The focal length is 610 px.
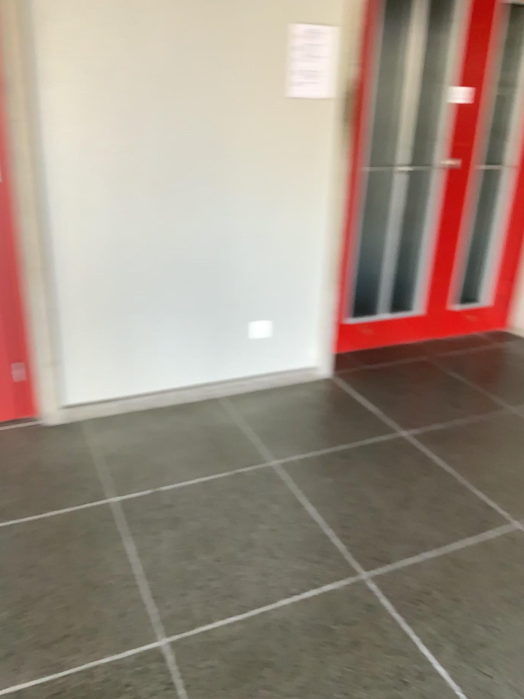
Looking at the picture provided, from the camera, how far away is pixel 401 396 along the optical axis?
3194 mm

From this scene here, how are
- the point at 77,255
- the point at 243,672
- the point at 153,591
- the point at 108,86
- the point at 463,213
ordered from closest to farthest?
the point at 243,672, the point at 153,591, the point at 108,86, the point at 77,255, the point at 463,213

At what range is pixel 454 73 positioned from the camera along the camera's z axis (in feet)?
10.9

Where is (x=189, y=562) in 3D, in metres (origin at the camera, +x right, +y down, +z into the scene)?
(-0.24, 0.70, 2.00)

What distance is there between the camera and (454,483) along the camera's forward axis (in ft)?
8.11

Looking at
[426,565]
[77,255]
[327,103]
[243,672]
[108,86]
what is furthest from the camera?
[327,103]

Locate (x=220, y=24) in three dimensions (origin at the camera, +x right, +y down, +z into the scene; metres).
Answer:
(-0.17, -1.32, 2.46)

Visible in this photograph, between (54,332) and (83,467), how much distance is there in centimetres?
61

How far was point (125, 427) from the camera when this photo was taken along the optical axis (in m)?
2.77

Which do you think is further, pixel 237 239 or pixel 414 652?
pixel 237 239

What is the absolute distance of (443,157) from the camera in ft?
11.3

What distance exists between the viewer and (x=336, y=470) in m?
2.54

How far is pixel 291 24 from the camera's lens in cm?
257

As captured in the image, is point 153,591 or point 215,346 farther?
point 215,346

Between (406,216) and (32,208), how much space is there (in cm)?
209

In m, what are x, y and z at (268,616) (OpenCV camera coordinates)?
(0.02, 0.80, 1.81)

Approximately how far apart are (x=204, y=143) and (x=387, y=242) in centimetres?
135

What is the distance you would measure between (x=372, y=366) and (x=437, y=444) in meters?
0.85

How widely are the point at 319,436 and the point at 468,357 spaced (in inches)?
55.7

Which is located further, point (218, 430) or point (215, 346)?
point (215, 346)

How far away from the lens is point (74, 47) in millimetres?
2285

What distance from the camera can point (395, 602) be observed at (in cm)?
188

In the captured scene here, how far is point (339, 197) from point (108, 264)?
45.4 inches
